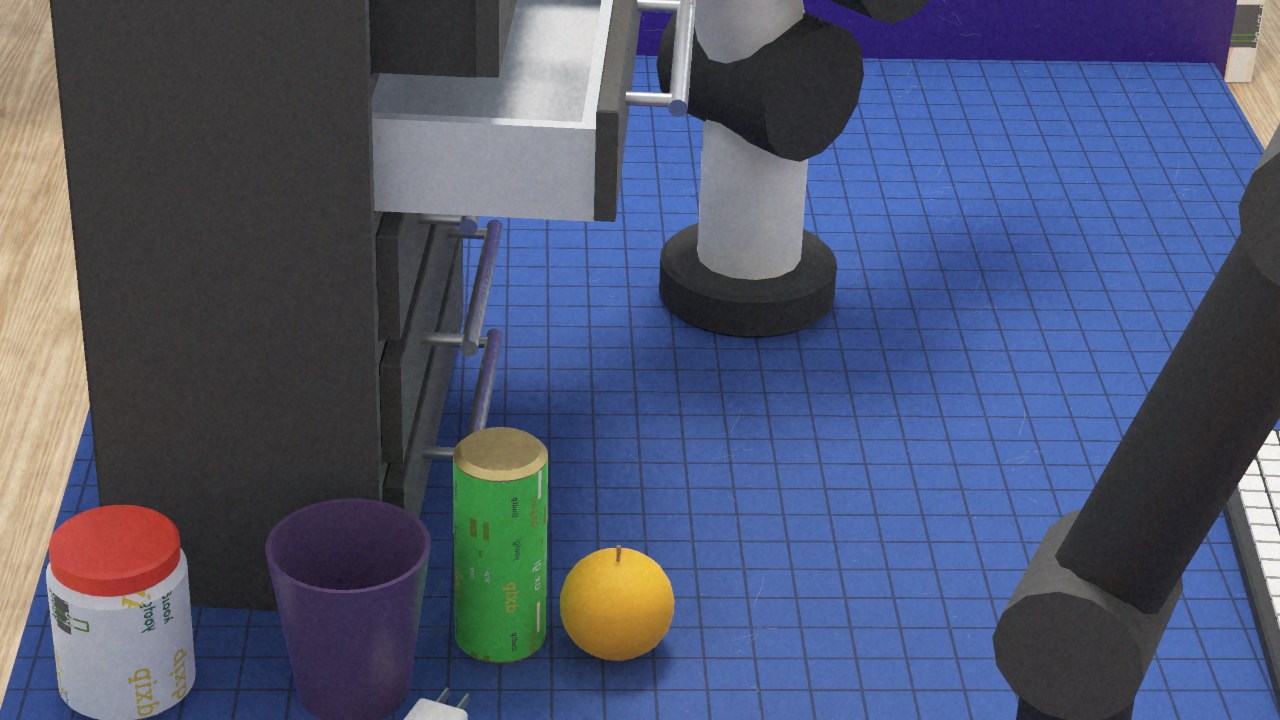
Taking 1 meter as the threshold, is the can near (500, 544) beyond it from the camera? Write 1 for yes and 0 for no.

1

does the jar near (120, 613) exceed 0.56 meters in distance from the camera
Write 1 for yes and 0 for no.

1

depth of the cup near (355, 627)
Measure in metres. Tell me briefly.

From where the picture was taken, the cup near (355, 627) is about 1.32 meters away.

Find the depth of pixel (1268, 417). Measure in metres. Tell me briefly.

From the lens, pixel (1268, 417) is about 1.08 meters away.

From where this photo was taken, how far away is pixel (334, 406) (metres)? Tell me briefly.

In this image, the depth of pixel (334, 406) is roughly 1.38 meters.

